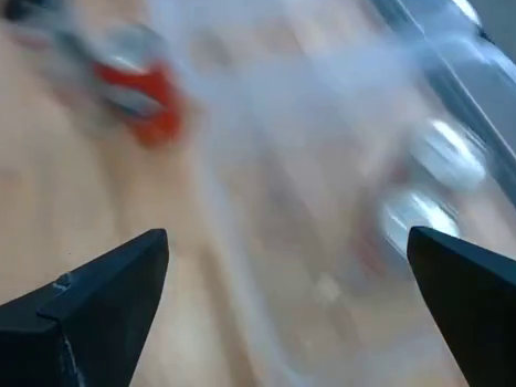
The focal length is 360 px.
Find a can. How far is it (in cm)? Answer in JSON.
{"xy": [130, 66], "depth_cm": 29.1}
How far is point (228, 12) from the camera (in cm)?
48.7
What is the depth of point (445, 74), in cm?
45.3
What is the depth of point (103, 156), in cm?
39.0
